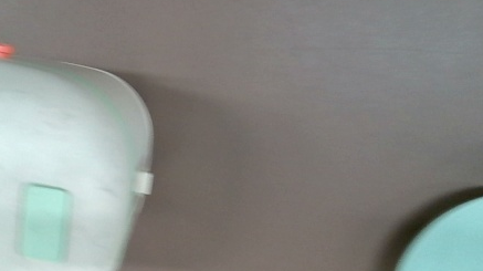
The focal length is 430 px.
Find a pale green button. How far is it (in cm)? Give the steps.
Position in the image: (45, 204)
Edges: (22, 222), (68, 224)
Apparent size = sqrt((68 - 22)^2 + (224 - 222)^2) = 46 px
Physical size ≈ 2.6 cm
Depth = focal length * physical size / apparent size = 430 * 2.6 / 46 = 24.3 cm
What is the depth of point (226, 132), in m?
0.402
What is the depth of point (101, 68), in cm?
39.7
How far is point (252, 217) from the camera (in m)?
0.419
